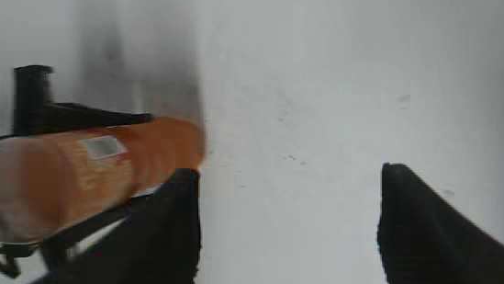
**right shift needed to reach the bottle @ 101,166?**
no

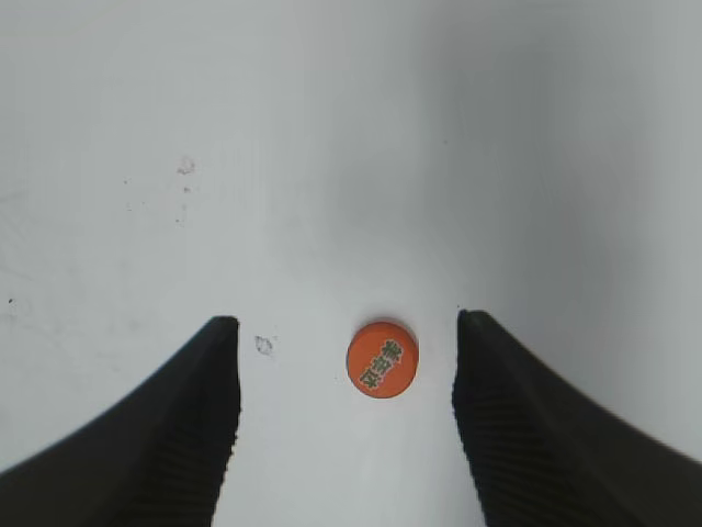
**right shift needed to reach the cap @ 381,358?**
yes

